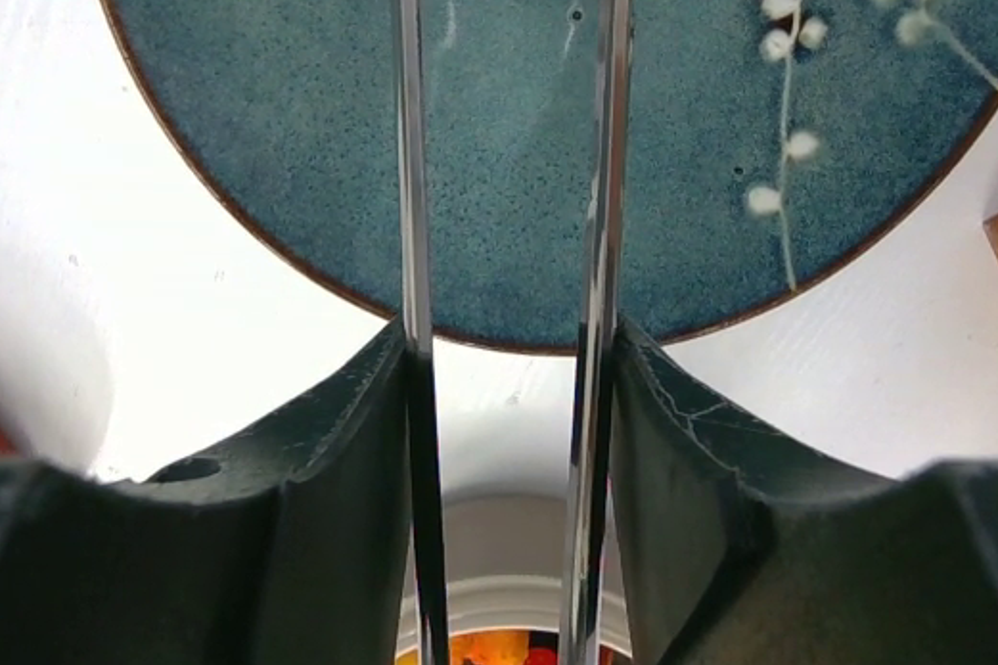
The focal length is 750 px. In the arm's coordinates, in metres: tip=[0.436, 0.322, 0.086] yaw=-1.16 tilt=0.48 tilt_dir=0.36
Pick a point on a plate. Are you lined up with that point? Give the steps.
Plate: pixel (253, 6)
Where the gripper would land: (507, 217)
Gap right in the picture ≈ -0.060 m
Gap up in the picture ≈ 0.055 m
Picture right, in the arm's axes = (cos(yaw), sin(yaw)) = (cos(-1.16), sin(-1.16)) = (0.399, -0.917)
Picture up, in the arm's axes = (-sin(yaw), cos(yaw)) = (0.917, 0.399)
Move = gap right × picture right + gap up × picture up = -0.060 × (0.399, -0.917) + 0.055 × (0.917, 0.399) = (0.026, 0.077) m
Target = tip + move = (0.436, 0.322) + (0.026, 0.077) = (0.462, 0.399) m
Length of the move = √(0.026² + 0.077²) = 0.081 m
Lined up (within 0.02 m)? 0.081 ≥ 0.02, so no
